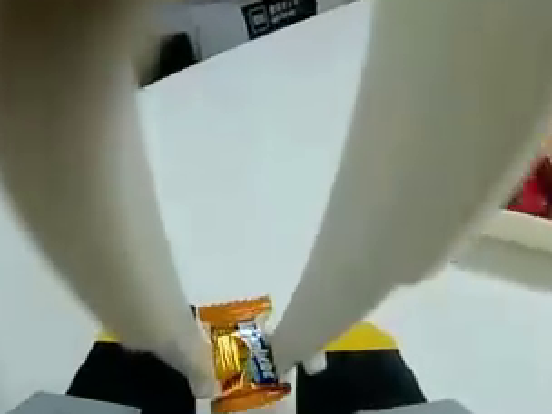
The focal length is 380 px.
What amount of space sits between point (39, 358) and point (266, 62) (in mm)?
514

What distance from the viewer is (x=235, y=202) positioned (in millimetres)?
281

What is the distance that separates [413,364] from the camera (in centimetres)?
15.5

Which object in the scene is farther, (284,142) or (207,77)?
(207,77)

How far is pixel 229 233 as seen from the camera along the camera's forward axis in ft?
0.834

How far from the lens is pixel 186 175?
1.075ft

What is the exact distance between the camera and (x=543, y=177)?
17.6cm

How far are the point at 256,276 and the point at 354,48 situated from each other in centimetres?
44.8

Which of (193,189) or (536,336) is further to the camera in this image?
(193,189)

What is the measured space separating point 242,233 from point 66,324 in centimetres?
12.9

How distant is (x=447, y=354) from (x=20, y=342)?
238 mm

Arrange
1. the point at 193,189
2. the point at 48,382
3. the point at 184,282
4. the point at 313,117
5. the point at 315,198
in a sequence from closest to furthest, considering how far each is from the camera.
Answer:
the point at 48,382 → the point at 184,282 → the point at 315,198 → the point at 193,189 → the point at 313,117

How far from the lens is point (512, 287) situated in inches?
6.66

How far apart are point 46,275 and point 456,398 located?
267 millimetres

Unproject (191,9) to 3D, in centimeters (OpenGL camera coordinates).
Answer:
(-53.8, 126.7, -219.7)

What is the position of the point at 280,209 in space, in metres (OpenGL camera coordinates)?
(0.003, -0.002, -0.264)

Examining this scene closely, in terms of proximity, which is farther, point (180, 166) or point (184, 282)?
point (180, 166)

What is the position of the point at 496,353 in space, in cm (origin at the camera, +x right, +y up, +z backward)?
(10.0, -7.1, -14.5)

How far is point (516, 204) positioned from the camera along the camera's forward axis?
0.183 m

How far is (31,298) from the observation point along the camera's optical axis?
0.225 m

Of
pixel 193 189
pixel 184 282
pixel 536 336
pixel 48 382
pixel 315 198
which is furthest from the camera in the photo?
pixel 193 189

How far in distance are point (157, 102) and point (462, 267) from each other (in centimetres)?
46.1

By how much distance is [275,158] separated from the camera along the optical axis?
0.321 meters
